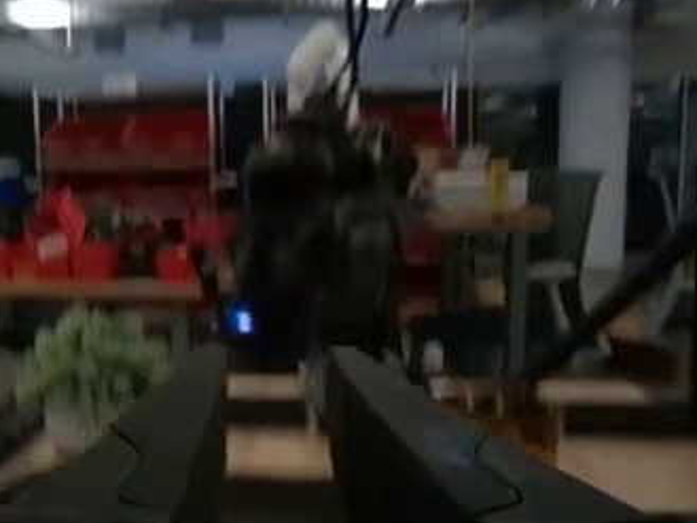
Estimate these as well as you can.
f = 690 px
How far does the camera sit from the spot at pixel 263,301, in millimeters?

About 557 mm.

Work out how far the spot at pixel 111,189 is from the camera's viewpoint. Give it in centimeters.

About 442.0 cm.

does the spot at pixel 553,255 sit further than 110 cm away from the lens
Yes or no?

Yes.

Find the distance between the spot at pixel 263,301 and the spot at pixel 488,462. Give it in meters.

About 0.493 m.

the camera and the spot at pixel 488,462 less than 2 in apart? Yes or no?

No.

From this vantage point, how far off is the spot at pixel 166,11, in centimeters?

About 486.3 cm.

